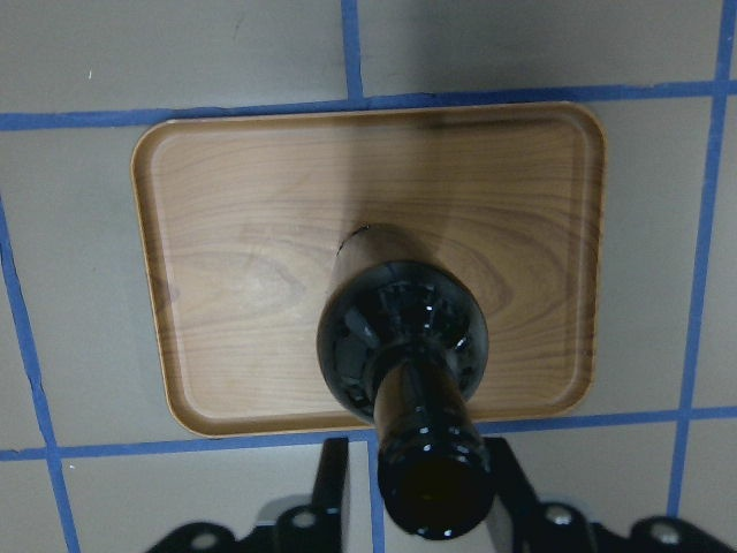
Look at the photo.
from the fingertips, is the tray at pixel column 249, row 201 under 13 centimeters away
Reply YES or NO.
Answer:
NO
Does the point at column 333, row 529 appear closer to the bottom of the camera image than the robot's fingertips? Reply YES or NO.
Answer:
YES
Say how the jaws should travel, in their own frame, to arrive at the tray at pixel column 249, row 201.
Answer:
9.4 centimeters to the left, 8.8 centimeters up, 20.5 centimeters forward
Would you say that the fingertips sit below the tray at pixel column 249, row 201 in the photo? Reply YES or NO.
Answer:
YES
